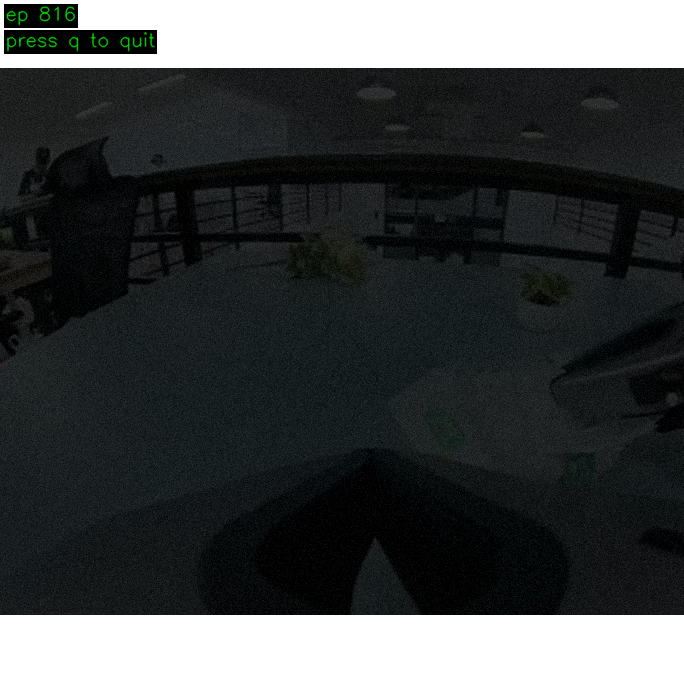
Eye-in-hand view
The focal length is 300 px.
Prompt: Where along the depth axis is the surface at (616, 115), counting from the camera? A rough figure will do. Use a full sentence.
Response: The range from the camera to the surface at (616, 115) is 321 cm.

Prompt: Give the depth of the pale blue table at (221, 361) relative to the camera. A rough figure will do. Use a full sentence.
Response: Along the camera's viewing axis, the pale blue table at (221, 361) is 33 cm out.

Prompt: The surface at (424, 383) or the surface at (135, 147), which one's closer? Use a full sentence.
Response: Looking at the surface at (135, 147) and the surface at (424, 383), what sits nearer the lens is the surface at (424, 383).

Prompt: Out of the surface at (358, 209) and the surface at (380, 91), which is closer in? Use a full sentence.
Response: Between the surface at (358, 209) and the surface at (380, 91), the one that comes first in depth is the surface at (380, 91).

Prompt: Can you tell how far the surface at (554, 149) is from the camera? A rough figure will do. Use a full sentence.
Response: The estimated depth of the surface at (554, 149) from the camera is 493 cm.

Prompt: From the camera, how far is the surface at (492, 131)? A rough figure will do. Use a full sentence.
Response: The photo places the surface at (492, 131) at a depth of 496 cm.

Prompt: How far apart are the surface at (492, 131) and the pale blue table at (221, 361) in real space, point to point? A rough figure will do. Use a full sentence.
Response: The surface at (492, 131) and the pale blue table at (221, 361) sit about 717 cm from each other.

